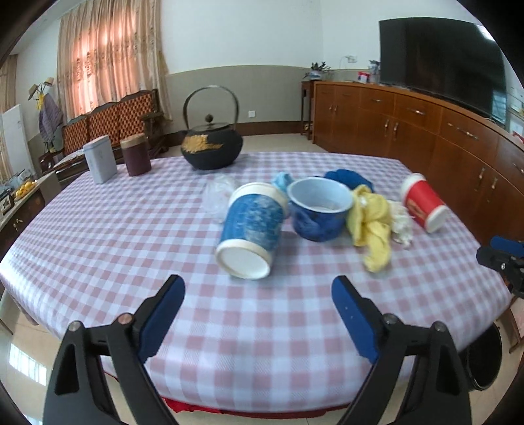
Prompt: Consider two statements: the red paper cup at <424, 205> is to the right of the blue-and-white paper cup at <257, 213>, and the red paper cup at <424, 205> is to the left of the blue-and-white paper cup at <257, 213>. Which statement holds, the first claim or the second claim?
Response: The first claim

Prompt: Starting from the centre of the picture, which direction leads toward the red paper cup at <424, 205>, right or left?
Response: Right

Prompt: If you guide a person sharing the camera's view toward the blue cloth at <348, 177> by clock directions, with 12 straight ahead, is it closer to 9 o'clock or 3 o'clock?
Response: 3 o'clock

